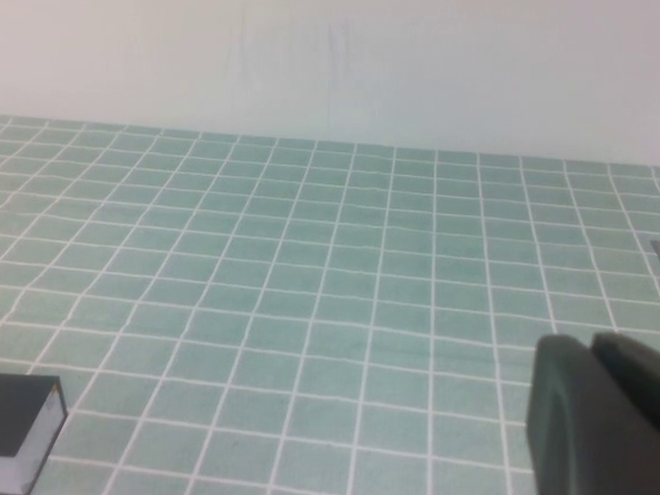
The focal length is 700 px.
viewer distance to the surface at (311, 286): 62 cm
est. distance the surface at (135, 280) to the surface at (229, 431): 20 cm
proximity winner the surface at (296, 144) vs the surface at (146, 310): the surface at (146, 310)
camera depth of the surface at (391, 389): 51 cm
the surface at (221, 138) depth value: 87 cm
